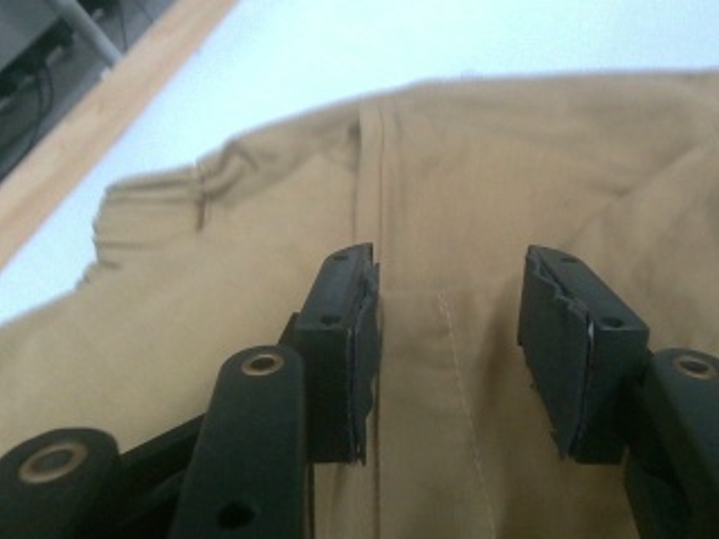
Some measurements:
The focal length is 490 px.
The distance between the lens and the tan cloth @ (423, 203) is 13.4 centimeters.
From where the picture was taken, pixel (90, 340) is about 14.3 centimeters away.
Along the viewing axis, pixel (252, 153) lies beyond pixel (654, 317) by 8.0 centimeters.
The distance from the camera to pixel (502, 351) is 10.3 centimeters.
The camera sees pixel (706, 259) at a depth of 9.0 centimeters.
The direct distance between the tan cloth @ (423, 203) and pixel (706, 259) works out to 6.9 centimeters.
